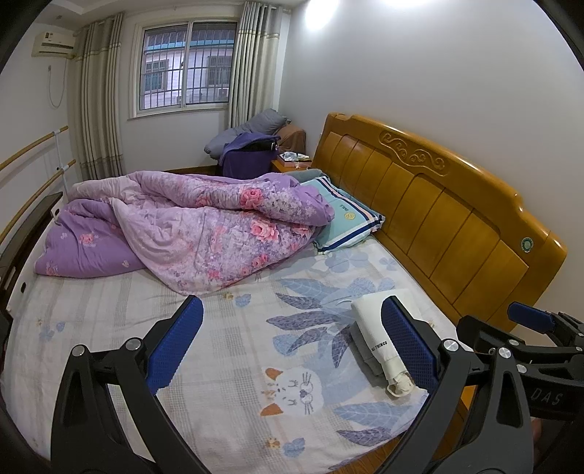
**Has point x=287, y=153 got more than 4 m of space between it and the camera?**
No.

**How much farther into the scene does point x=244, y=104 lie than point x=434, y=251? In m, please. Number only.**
1.69

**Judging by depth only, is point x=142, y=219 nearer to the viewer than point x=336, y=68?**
Yes.

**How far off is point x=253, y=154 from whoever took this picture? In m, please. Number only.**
2.03

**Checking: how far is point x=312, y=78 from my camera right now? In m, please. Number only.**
1.83

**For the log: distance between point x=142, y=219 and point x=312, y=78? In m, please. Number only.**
2.00

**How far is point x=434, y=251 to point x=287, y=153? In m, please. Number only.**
1.72

